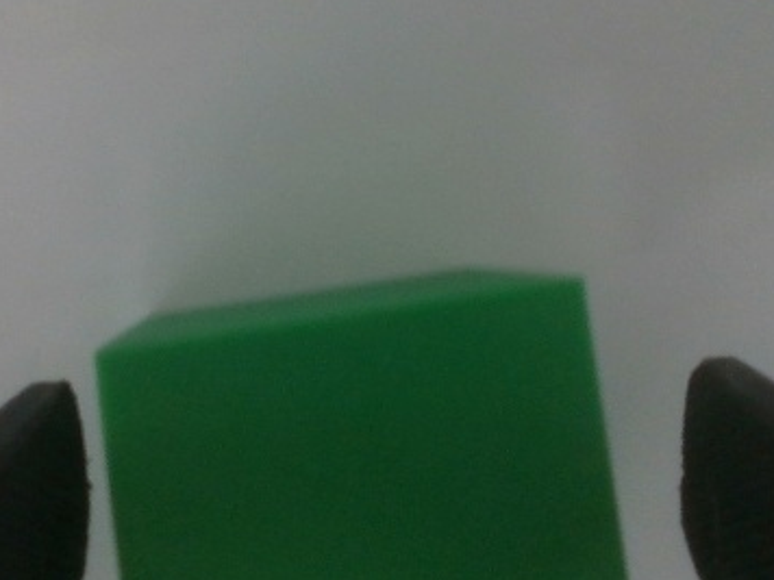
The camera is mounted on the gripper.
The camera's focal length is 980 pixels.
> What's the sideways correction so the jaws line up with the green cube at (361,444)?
About 0.5 centimetres to the left, I think.
